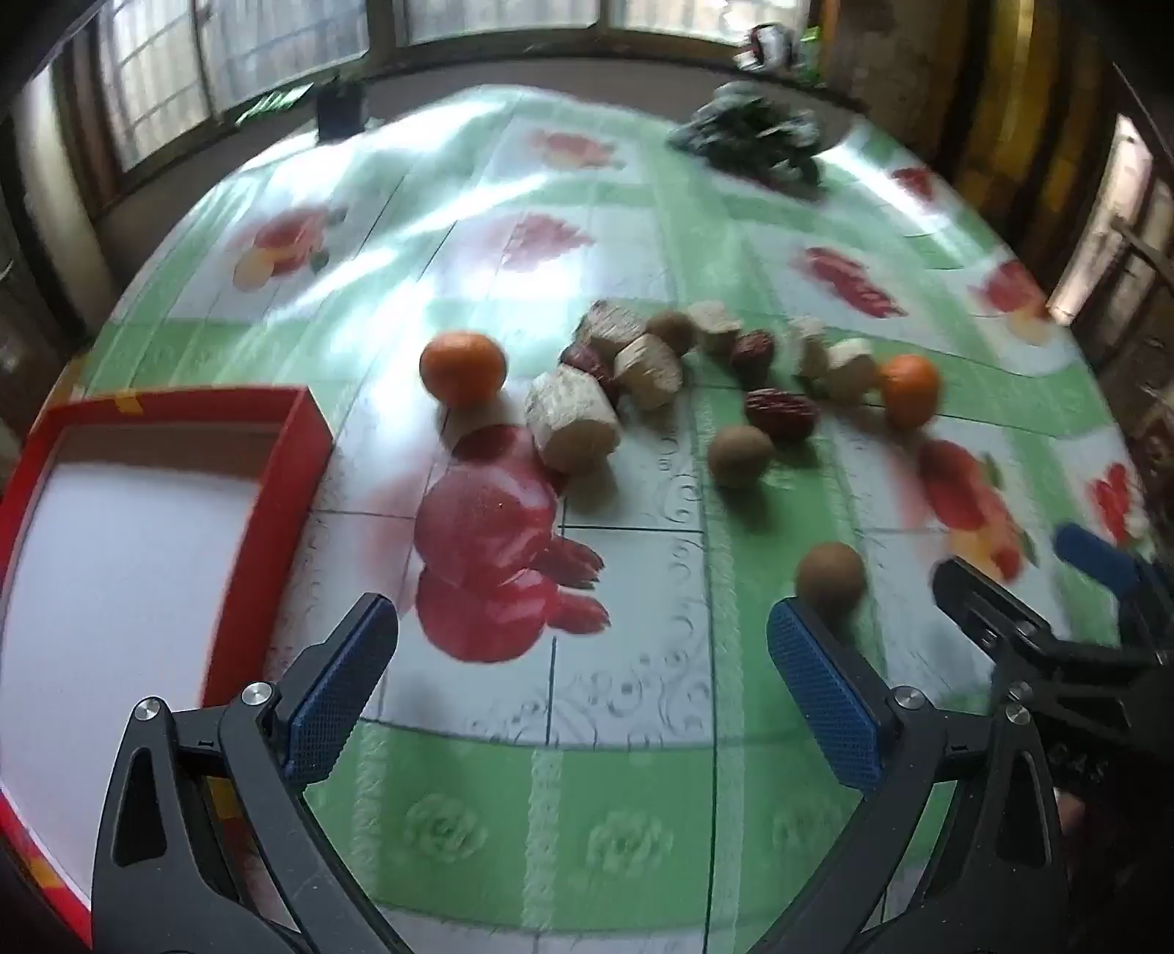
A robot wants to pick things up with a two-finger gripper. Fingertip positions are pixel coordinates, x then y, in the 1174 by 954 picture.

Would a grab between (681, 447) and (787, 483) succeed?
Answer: Yes

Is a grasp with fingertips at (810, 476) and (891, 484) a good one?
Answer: No

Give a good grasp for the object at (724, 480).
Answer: [[661, 440], [806, 493]]

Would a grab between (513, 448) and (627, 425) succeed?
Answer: Yes

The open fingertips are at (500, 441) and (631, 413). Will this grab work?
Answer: Yes

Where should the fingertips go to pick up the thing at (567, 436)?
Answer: [[500, 451], [635, 418]]

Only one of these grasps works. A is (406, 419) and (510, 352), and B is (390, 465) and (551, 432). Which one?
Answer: A

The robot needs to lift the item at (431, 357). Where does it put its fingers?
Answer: [[371, 410], [566, 375]]

